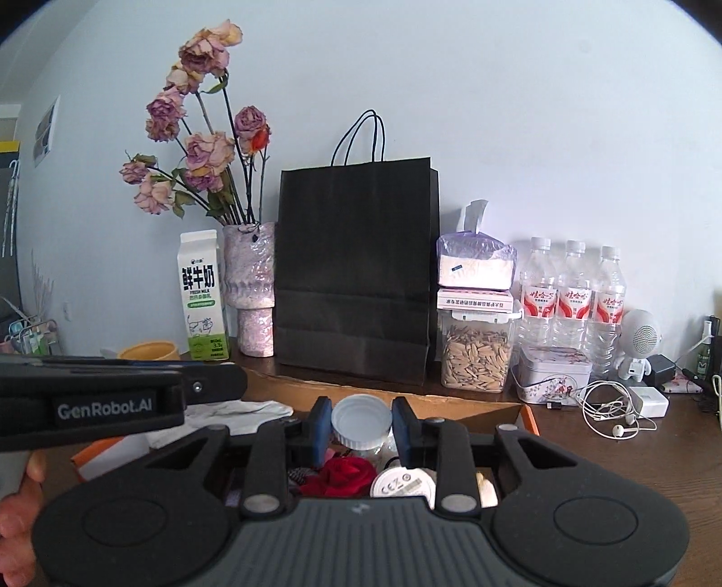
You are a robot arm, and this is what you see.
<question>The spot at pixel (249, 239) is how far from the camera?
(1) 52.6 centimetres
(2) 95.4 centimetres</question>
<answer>1</answer>
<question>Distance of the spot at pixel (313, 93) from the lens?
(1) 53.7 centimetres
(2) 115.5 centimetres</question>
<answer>1</answer>
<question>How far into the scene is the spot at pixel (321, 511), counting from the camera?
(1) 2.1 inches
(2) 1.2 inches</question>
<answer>1</answer>
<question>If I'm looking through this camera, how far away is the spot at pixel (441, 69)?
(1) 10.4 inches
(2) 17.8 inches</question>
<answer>2</answer>
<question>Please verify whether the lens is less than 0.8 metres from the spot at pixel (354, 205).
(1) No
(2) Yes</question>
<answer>2</answer>
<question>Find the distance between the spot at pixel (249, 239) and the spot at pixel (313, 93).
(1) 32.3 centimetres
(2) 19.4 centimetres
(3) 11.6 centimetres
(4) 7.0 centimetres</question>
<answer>1</answer>
